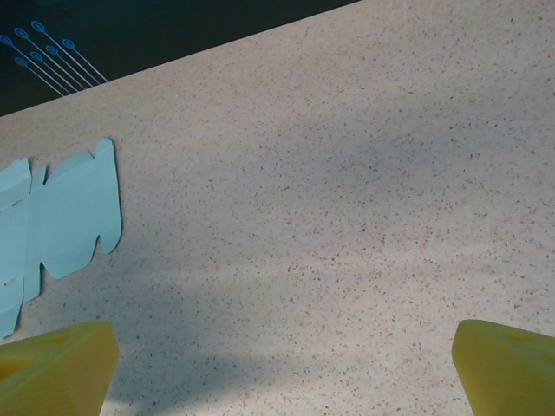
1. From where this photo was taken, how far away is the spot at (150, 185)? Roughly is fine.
48 centimetres
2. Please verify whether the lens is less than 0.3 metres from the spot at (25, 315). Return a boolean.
False
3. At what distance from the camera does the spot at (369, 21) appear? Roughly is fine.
46 centimetres
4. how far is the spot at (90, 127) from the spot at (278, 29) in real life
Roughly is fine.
36 centimetres
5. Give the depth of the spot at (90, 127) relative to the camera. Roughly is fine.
58 centimetres
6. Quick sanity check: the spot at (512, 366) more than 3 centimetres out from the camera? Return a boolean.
True
